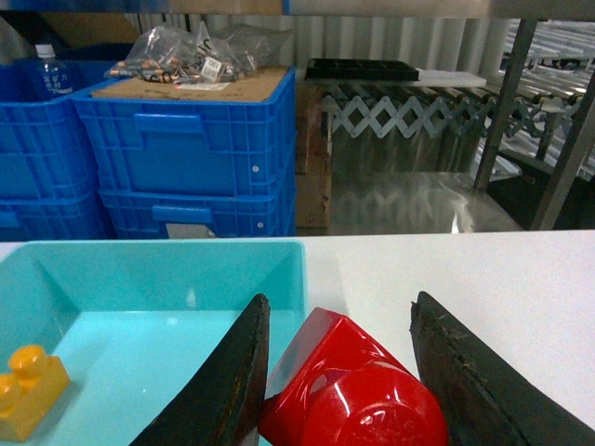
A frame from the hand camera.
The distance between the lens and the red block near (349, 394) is seven centimetres.
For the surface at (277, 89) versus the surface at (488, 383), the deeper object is the surface at (277, 89).
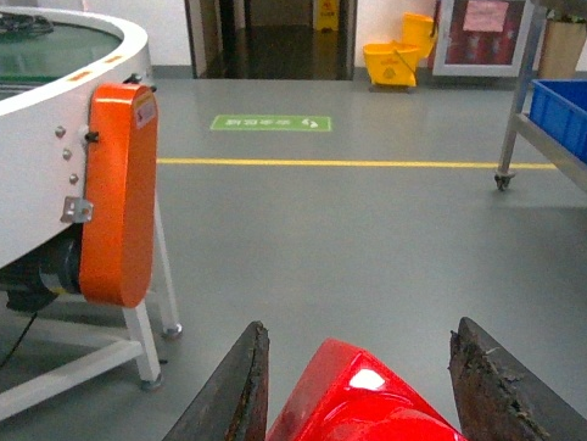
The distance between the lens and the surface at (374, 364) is eight centimetres.
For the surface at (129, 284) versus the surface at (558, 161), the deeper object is the surface at (558, 161).
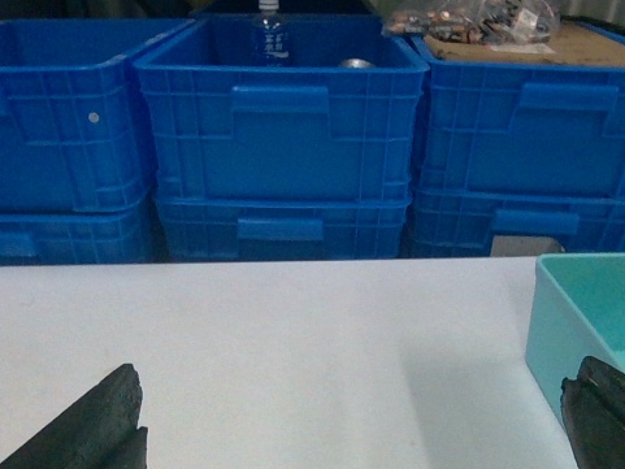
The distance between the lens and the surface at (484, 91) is sixty centimetres.
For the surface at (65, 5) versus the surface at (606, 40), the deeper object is the surface at (65, 5).
